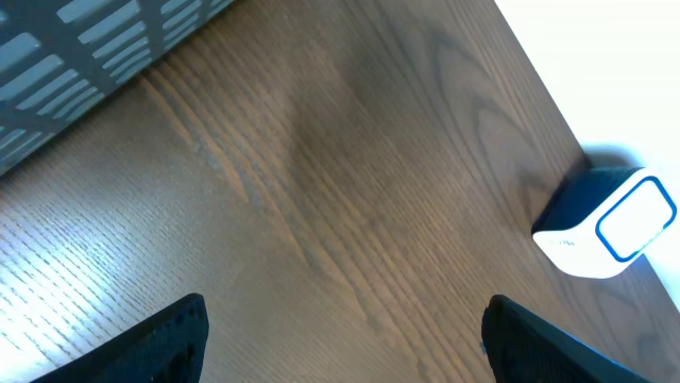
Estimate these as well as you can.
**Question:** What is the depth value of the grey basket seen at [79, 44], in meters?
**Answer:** 0.130 m

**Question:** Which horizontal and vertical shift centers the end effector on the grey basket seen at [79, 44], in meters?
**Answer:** 0.099 m left, then 0.065 m up

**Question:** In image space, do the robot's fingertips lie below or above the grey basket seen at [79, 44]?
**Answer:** below

